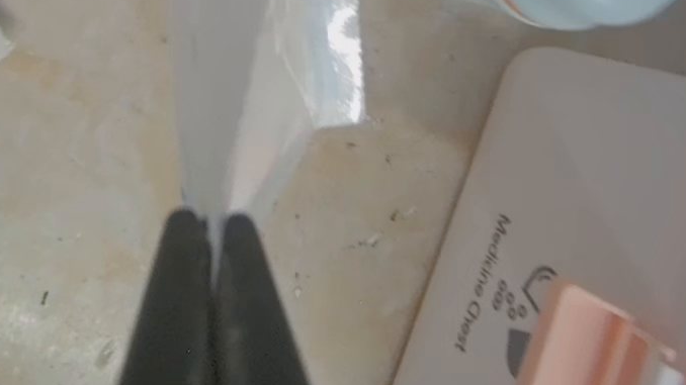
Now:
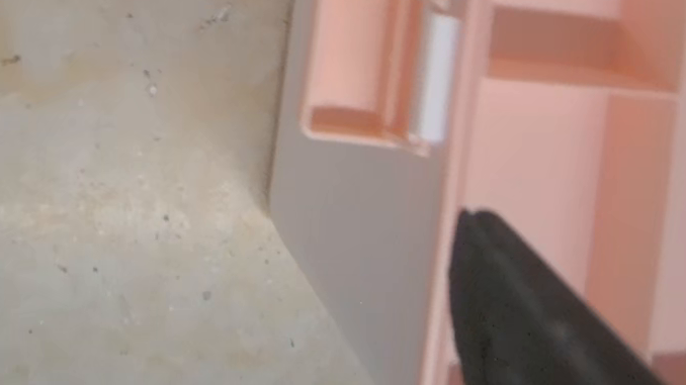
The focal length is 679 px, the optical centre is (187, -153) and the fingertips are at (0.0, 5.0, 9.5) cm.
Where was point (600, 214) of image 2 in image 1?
out of view
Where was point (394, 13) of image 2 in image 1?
[612, 342]
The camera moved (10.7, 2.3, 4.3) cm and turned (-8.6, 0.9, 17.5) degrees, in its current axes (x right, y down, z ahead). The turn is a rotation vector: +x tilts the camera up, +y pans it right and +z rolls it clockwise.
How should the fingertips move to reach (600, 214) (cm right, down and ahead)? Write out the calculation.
Match in image 1: out of view, so can't triangulate
Depth by eye ≈ 22.9 cm
Right of the camera ≈ 13.9 cm
Down from the camera ≈ 11.6 cm
From the fingertips = (right, down, depth) − fingertips = (13.9, 11.6, 22.9) − (0.0, 5.0, 9.5) = (13.9, 6.6, 13.4) cm
Between the fingers? no
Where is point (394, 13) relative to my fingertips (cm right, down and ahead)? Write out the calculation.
Match in image 1: (612, 342)
Lens distortion: small
With the camera's turn undone = (612, 342) rotated by (8.6, -0.9, -17.5) degrees = (669, 67)
Disparity in x = 669 − 394 = 275 px
Pixels from centre = 669 − 187 = 482 px
Depth = (focal length × move right − pixels from centre × move ahead) / disparity = (679 × 10.7 − 482 × 4.3) / 275 = (7265.3 − 2072.6) / 275 = 5192.7 / 275 = 18.9 cm
Right of the camera ≈ 5.7 cm
Down from the camera ≈ 4.3 cm
From the fingertips = (right, down, depth) − fingertips = (5.7, 4.3, 18.9) − (0.0, 5.0, 9.5) = (5.7, -0.7, 9.4) cm
Between the fingers? no
